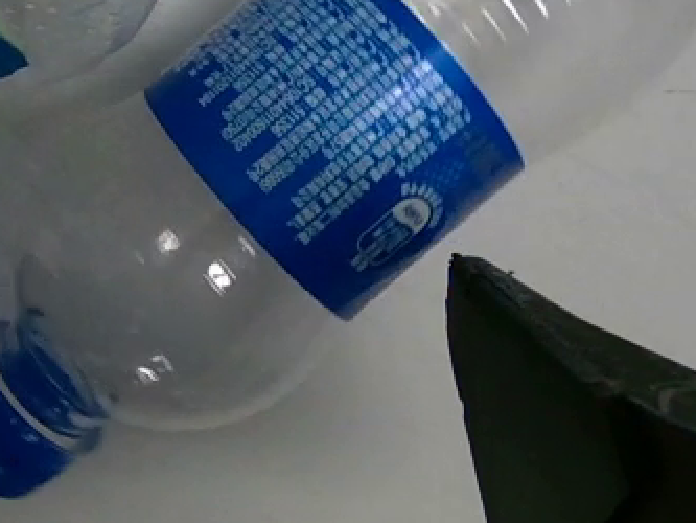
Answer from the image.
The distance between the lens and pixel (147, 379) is 13.8 centimeters.
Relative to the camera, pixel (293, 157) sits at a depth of 12.4 centimeters.
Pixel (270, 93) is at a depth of 12.7 centimeters.
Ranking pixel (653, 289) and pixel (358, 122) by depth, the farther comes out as pixel (653, 289).
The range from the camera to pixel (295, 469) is 21.7 centimeters.
